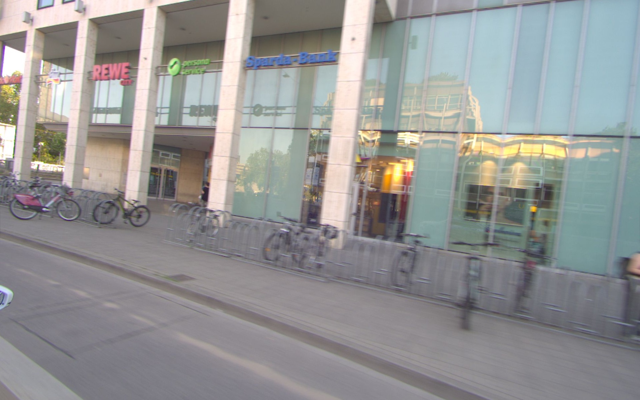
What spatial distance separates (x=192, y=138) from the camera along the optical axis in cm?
1975

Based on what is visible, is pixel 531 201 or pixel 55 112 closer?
pixel 55 112

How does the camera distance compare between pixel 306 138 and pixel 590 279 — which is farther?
pixel 306 138

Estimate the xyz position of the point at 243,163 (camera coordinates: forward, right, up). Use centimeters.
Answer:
(1685, -399, 225)

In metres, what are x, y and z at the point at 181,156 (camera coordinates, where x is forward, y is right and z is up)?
(26.22, -11.13, 4.04)

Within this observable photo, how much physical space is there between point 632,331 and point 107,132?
2653cm

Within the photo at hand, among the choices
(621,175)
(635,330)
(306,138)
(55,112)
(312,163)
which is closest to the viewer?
(635,330)

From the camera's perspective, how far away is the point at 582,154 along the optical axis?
36.4ft

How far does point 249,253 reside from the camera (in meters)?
8.49

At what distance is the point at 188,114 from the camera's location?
729 inches

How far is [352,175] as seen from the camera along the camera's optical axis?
11.2 meters

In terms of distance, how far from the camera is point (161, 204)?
867 inches

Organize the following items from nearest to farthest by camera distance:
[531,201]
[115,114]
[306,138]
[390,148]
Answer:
[306,138], [390,148], [115,114], [531,201]

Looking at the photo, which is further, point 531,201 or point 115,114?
point 531,201

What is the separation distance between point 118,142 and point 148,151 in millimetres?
12605

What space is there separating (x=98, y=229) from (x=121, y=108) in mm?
14525

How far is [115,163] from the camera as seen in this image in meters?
25.3

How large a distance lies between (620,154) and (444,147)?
5.41m

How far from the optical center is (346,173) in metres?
11.0

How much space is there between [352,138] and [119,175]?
21748 millimetres

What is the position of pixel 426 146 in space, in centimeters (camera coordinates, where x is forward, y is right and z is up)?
(1315, 420, 240)

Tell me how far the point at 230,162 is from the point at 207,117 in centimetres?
625

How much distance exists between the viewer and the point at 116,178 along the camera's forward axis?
82.9 feet
